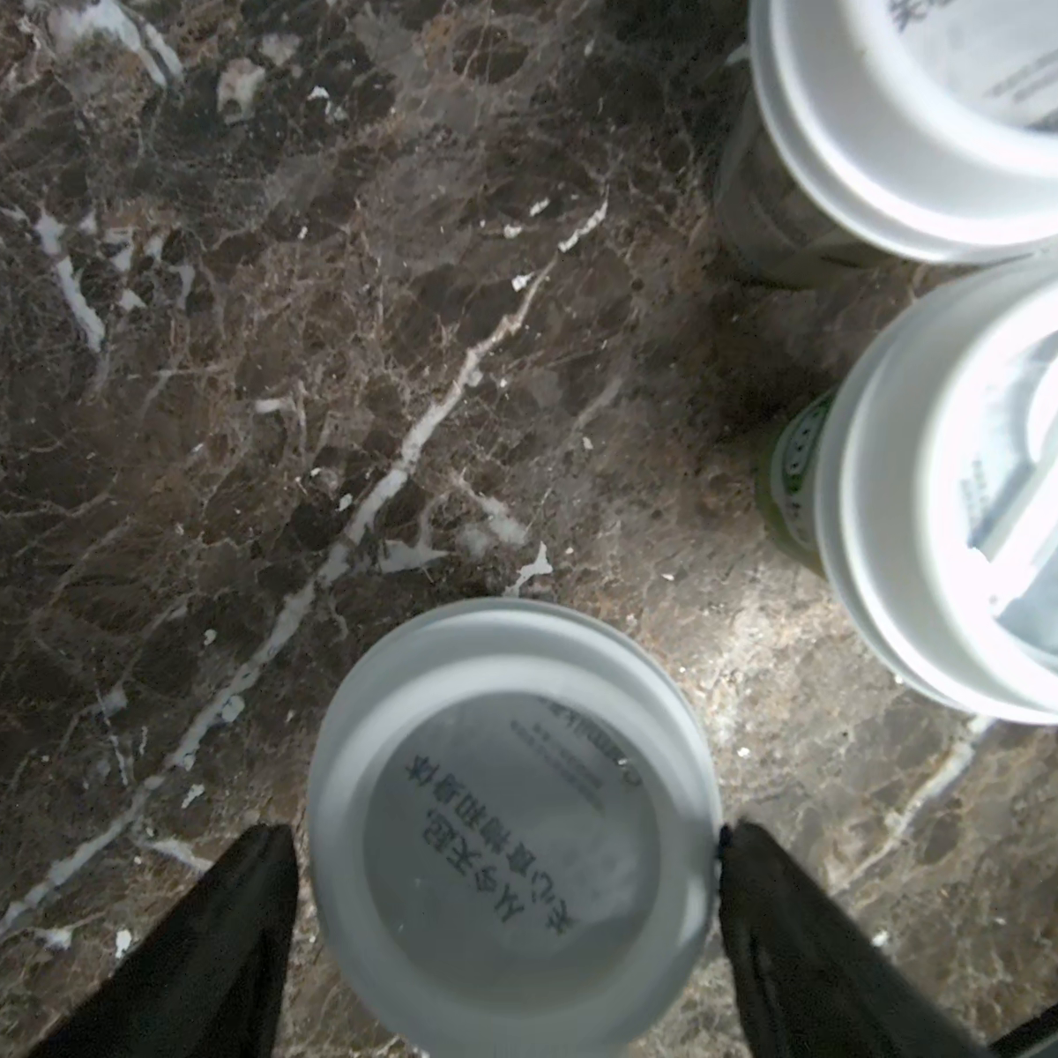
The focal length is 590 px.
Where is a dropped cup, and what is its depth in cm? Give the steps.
Position in the image: (517, 802)
Edges: (308, 827), (718, 827)
Apparent size = 718 - 308 = 410 px
Real size ≈ 6.4 cm
Depth = focal length · real size / apparent size = 590 · 6.4 / 410 = 9.2 cm
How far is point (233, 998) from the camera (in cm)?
7.9
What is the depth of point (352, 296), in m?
0.17
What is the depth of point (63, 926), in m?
0.18
